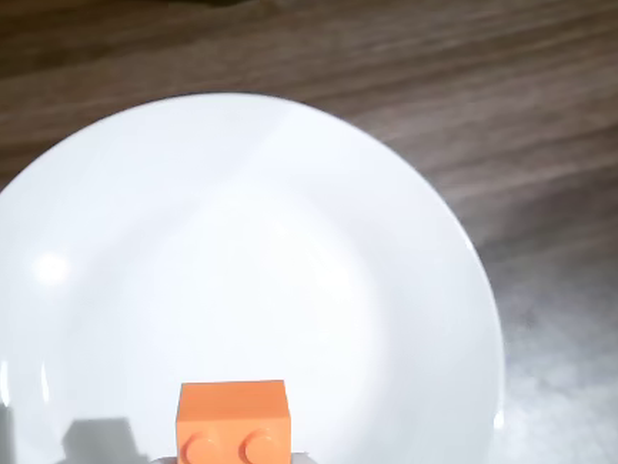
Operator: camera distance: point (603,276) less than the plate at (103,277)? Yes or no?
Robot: no
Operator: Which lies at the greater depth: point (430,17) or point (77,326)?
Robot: point (430,17)
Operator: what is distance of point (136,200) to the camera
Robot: 16.4 centimetres
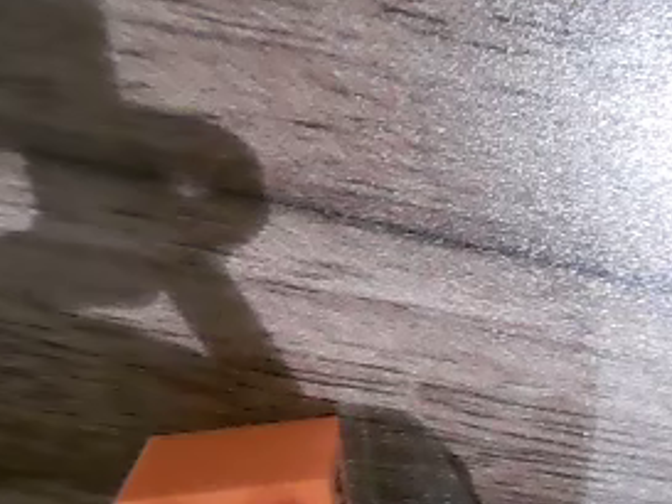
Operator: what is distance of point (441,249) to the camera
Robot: 6.8 centimetres
